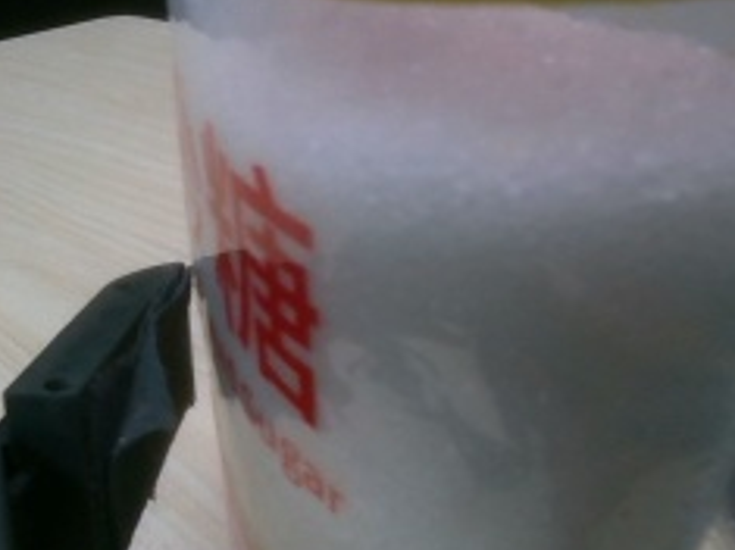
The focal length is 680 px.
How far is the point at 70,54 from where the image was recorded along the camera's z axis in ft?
1.77

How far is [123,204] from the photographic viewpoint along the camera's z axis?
315 mm

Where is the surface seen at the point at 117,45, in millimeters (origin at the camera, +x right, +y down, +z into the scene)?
(-211, -194, 561)

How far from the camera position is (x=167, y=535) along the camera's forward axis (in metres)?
0.16

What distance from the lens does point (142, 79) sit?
0.48 meters

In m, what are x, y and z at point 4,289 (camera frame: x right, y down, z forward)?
(-0.140, 0.005, 0.257)

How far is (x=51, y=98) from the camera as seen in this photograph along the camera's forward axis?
0.45 metres

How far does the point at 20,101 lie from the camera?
0.45 m

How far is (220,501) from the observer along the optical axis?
172 millimetres

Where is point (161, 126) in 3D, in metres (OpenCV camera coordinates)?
(-0.123, -0.089, 0.400)

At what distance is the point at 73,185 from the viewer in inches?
13.15

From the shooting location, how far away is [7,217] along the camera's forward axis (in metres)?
0.31
